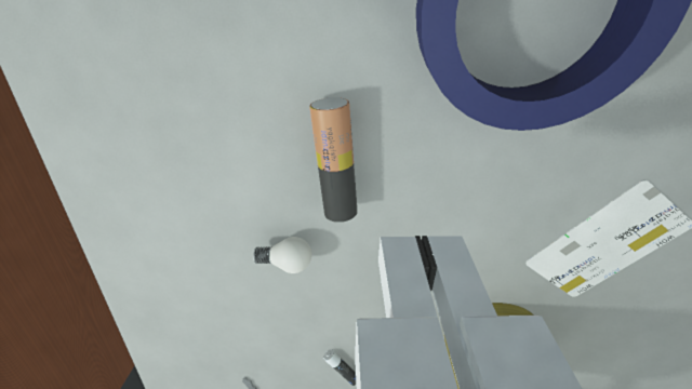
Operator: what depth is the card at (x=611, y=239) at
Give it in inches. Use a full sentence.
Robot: Looking through the camera, the card at (x=611, y=239) is about 9.0 in away.
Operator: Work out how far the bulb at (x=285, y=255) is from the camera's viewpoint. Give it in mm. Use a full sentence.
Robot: Looking through the camera, the bulb at (x=285, y=255) is about 229 mm away.
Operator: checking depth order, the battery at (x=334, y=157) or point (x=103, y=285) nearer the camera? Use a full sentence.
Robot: Of the battery at (x=334, y=157) and point (x=103, y=285), the one in front from the camera's view is the battery at (x=334, y=157).
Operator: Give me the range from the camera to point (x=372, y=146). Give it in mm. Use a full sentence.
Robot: From the viewpoint of this photo, point (x=372, y=146) is 207 mm away.
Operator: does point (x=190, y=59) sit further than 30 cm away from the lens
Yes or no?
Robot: no
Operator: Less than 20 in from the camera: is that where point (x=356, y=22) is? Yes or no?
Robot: yes
